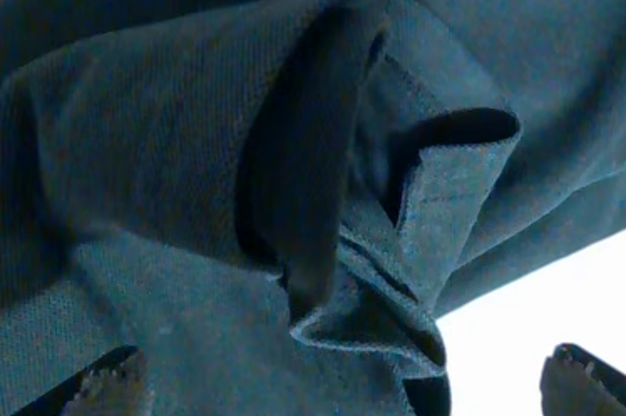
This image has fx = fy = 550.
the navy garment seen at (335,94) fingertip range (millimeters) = 48
